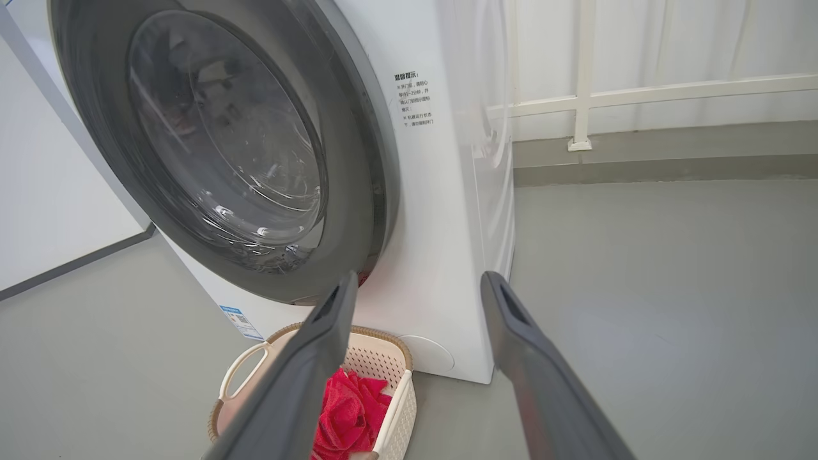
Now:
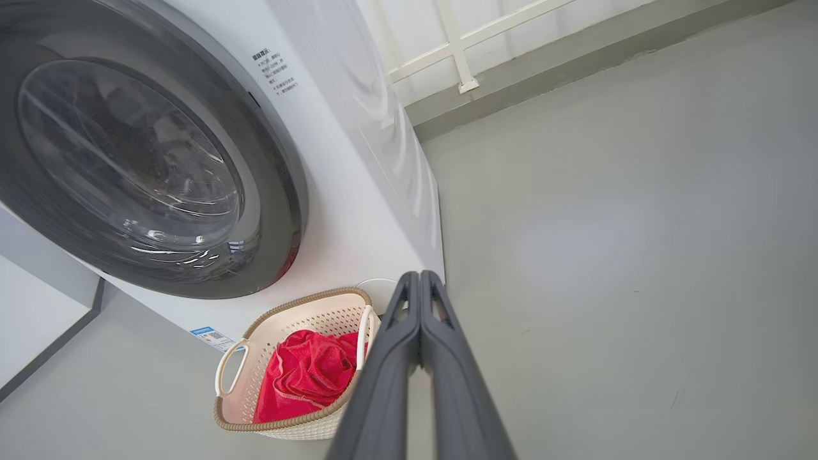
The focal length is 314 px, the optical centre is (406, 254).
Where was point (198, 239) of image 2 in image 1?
[260, 230]
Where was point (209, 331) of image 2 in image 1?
[237, 313]
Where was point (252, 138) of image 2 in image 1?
[360, 166]
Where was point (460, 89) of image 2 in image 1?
[569, 146]
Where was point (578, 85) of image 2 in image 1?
[704, 186]
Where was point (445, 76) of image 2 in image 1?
[557, 126]
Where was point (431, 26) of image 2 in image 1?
[561, 73]
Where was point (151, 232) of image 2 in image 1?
[218, 208]
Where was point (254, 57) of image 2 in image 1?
[396, 77]
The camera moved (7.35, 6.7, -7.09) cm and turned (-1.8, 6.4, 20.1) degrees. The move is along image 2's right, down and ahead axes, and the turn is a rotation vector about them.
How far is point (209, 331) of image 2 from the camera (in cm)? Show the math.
In image 1: (237, 313)
Lens distortion: small
Corrected for the turn = (237, 313) rotated by (1.8, -6.4, -20.1) degrees = (223, 370)
Parallax in y = 370 - 331 = 39 px
Pixels from centre = 370 - 254 = 116 px
Depth = (focal length * move down - pixels from centre * move ahead) / parallax = (314 * 6.7 - 116 * (-7.09)) / 39 = (2103.8 - (-822.44)) / 39 = 2926.24 / 39 = 75.0 cm
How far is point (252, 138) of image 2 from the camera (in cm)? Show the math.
In image 1: (360, 166)
Lens distortion: small
Corrected for the turn = (360, 166) rotated by (1.8, -6.4, -20.1) degrees = (293, 181)
Parallax in y = 181 - 138 = 43 px
Pixels from centre = 181 - 254 = -73 px
Depth = (focal length * move down - pixels from centre * move ahead) / parallax = (314 * 6.7 - (-73) * (-7.09)) / 43 = (2103.8 - 517.57) / 43 = 1586.23 / 43 = 36.9 cm
